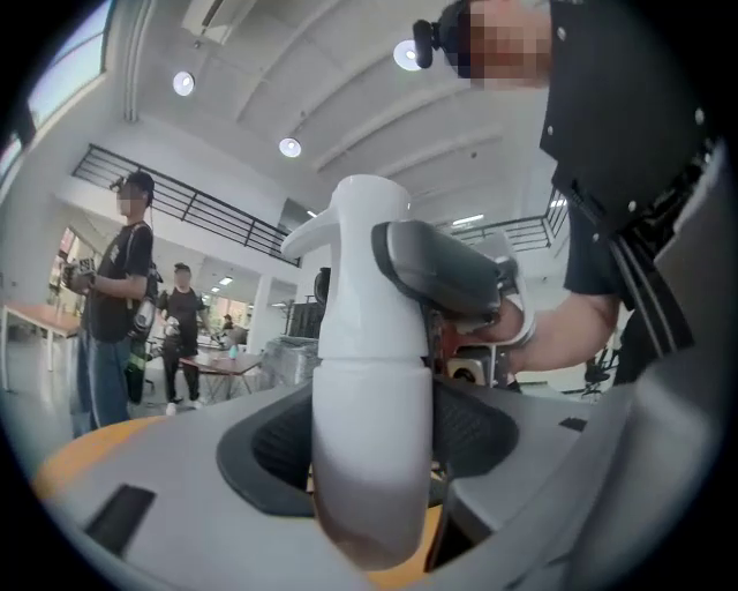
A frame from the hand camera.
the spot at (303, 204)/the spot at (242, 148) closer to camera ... The spot at (242, 148).
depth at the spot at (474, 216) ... 817 centimetres.
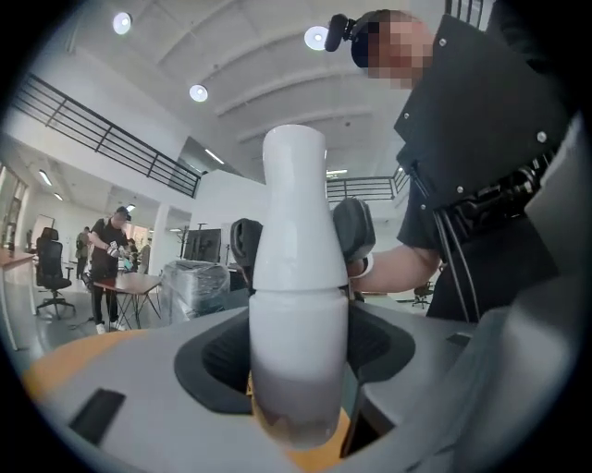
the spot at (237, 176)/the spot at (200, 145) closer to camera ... The spot at (237, 176).
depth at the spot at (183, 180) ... 468 centimetres.
